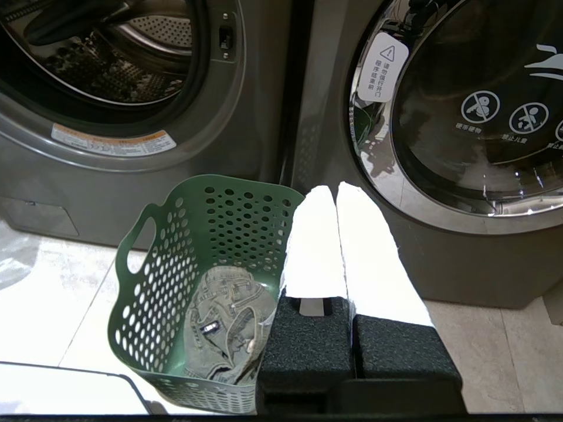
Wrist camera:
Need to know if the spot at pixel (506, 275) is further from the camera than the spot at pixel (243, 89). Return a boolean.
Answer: True
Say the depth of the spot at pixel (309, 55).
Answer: Approximately 56.8 centimetres
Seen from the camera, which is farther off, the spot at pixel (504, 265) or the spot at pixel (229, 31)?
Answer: The spot at pixel (504, 265)
